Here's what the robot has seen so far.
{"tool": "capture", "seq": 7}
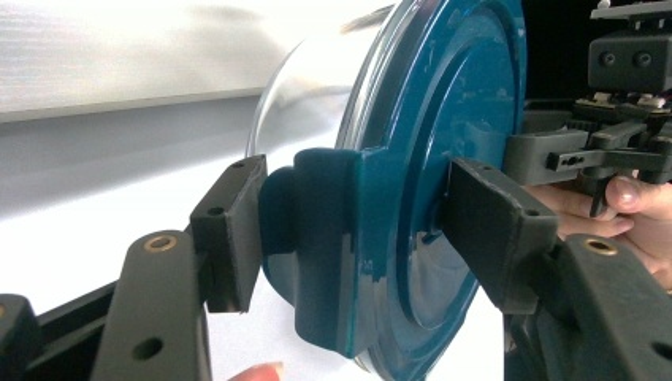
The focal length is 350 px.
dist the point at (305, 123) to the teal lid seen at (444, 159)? 54 mm.
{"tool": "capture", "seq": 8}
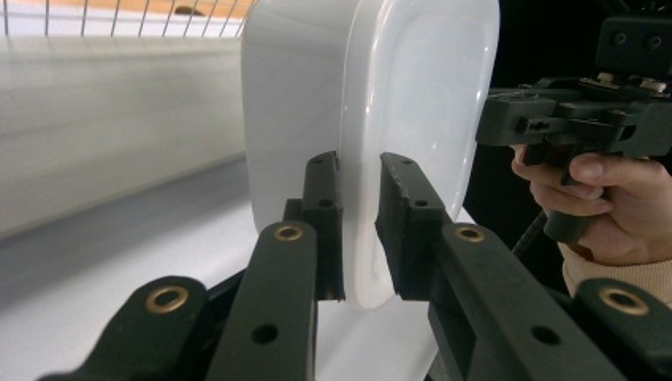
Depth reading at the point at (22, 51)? 270 mm.
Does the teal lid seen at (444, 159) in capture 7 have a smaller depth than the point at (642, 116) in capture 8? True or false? True.
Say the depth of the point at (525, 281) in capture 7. 80 mm.
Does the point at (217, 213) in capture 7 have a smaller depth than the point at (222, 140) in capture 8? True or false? True.
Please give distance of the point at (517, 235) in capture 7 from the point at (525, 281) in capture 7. 12 mm.
